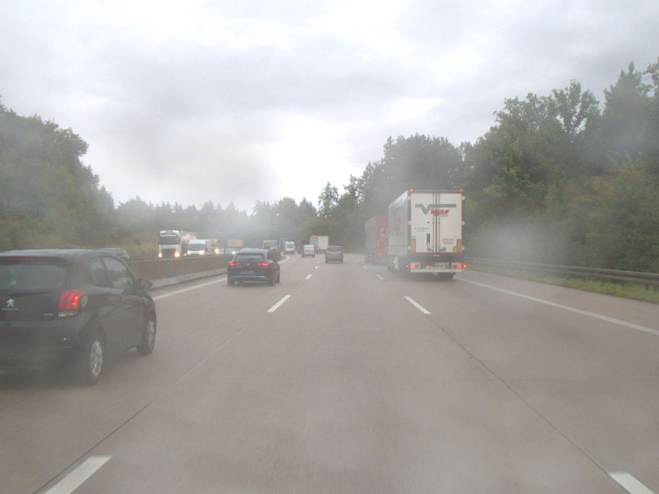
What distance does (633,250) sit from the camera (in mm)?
30076

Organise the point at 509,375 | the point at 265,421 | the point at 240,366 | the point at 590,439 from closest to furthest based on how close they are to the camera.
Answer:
the point at 590,439
the point at 265,421
the point at 509,375
the point at 240,366

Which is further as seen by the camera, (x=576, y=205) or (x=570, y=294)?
(x=576, y=205)

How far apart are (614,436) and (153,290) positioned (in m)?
21.6

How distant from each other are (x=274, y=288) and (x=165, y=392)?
18703mm

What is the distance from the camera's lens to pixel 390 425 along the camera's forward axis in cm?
625

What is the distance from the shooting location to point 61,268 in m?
6.21

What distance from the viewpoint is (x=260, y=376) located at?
28.5ft

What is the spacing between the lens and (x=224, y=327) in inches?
551

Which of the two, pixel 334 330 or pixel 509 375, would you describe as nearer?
pixel 509 375

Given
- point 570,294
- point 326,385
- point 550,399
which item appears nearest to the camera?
point 550,399

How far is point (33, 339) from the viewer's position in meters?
6.22

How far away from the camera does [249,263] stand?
86.4 feet

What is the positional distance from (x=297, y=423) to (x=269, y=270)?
2025cm

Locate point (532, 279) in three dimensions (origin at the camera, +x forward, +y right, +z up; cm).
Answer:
(3069, 879, -135)

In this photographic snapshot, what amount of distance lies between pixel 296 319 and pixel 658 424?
9993mm

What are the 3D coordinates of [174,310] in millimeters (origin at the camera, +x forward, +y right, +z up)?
(17448, -3725, -1459)

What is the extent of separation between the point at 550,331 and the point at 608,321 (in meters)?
2.08

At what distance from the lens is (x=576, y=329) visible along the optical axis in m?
13.5

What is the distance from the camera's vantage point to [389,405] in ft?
23.0

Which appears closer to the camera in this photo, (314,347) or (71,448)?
(71,448)

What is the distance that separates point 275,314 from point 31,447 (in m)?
10.7

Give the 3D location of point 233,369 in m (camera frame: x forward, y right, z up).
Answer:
(9.03, -1.19, -1.46)
